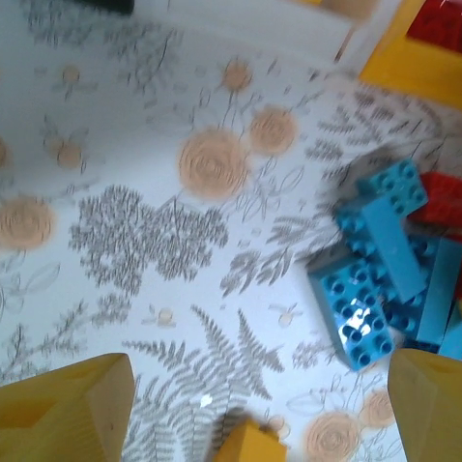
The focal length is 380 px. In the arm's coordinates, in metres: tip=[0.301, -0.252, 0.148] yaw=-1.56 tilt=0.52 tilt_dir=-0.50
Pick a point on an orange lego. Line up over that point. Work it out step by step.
Orange lego: pixel (248, 443)
Spot straight below the gripper: (198, 288)
Error right in the image ≈ 0.025 m
Error up in the image ≈ -0.088 m
Image right, in the arm's axes = (cos(yaw), sin(yaw)) = (cos(-1.56), sin(-1.56)) = (0.011, -1.000)
Image up, in the arm's axes = (-sin(yaw), cos(yaw)) = (1.000, 0.011)
Move = error right × image right + error up × image up = 0.025 × (0.011, -1.000) + (-0.088) × (1.000, 0.011) = (-0.088, -0.026) m
Target = tip + move = (0.301, -0.252) + (-0.088, -0.026) = (0.213, -0.278) m
Length of the move = √((-0.088)² + (-0.026)²) = 0.092 m
Lined up to begin with (within 0.02 m)? 0.092 ≥ 0.02, so no
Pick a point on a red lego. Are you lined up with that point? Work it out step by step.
Red lego: pixel (453, 195)
Spot straight below the gripper: (198, 288)
Error right in the image ≈ 0.162 m
Error up in the image ≈ 0.054 m
Image right, in the arm's axes = (cos(yaw), sin(yaw)) = (cos(-1.56), sin(-1.56)) = (0.011, -1.000)
Image up, in the arm's axes = (-sin(yaw), cos(yaw)) = (1.000, 0.011)
Move = error right × image right + error up × image up = 0.162 × (0.011, -1.000) + 0.054 × (1.000, 0.011) = (0.056, -0.161) m
Target = tip + move = (0.301, -0.252) + (0.056, -0.161) = (0.357, -0.413) m
Length of the move = √(0.056² + (-0.161)²) = 0.170 m
Lined up (within 0.02 m)? 0.170 ≥ 0.02, so no
